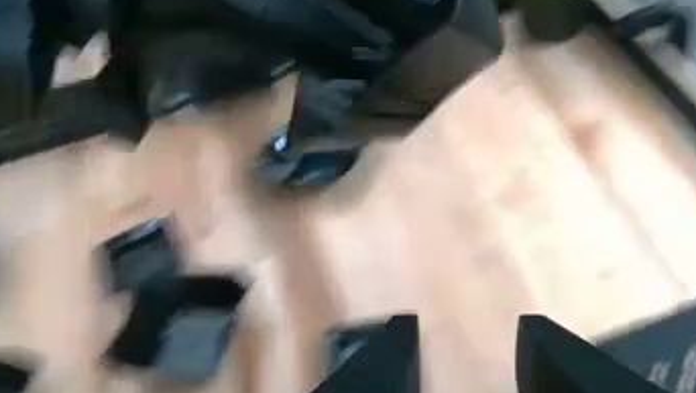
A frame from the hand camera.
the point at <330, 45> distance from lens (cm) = 26.0
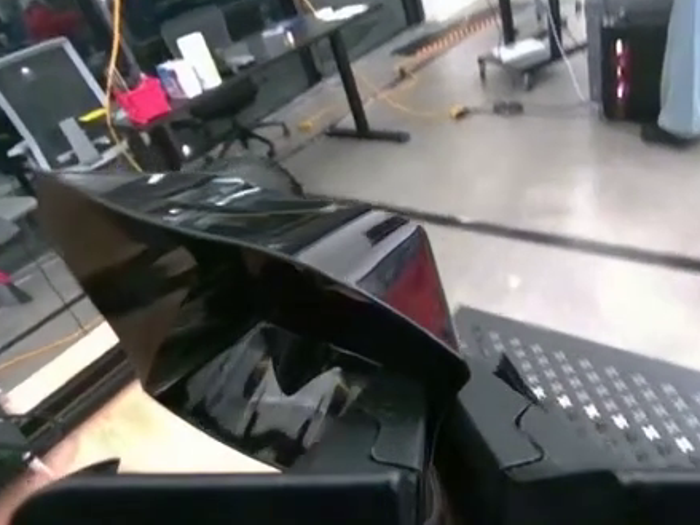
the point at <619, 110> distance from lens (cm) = 257.8
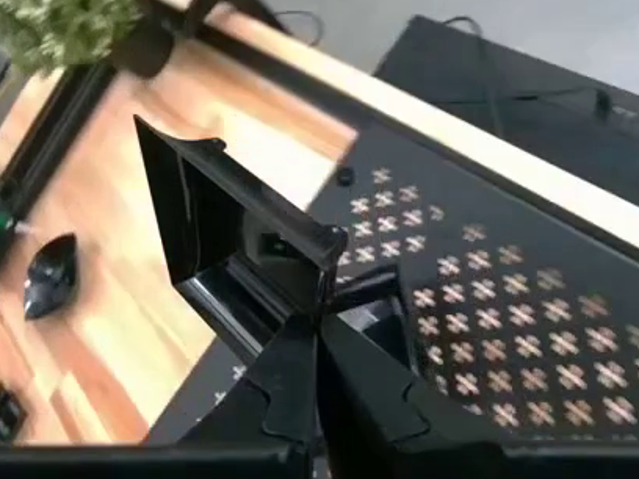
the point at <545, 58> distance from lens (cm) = 122.9
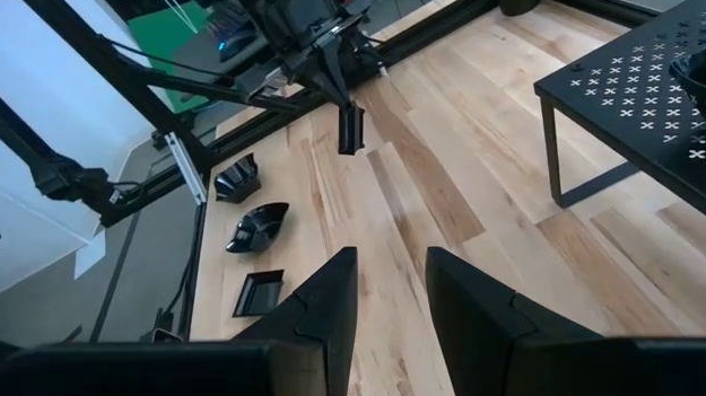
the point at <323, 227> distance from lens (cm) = 51.3
